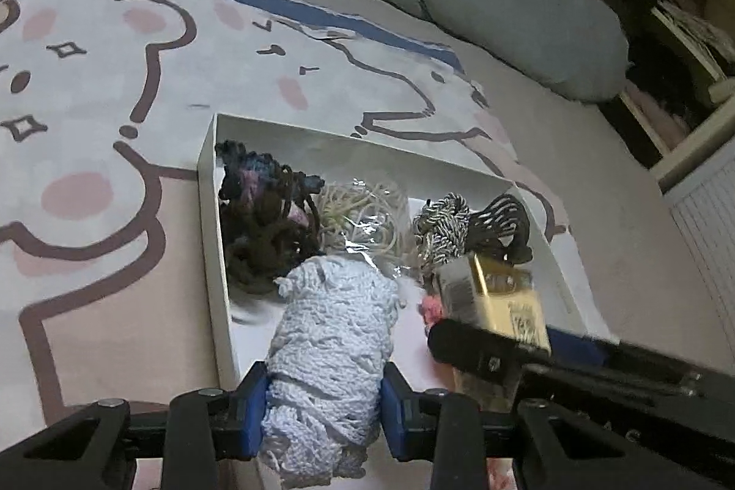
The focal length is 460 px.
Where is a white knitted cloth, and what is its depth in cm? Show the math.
Pixel: (331, 348)
Endpoints: (268, 367), (380, 380)
Size in pixels = √((380 - 268)² + (380 - 367)²) = 113 px
Physical size ≈ 3.3 cm
Depth = focal length × physical size / size in pixels = 460 × 3.3 / 113 = 13.4 cm
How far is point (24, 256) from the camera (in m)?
0.22
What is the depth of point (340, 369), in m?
0.13
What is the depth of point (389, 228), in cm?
32.9
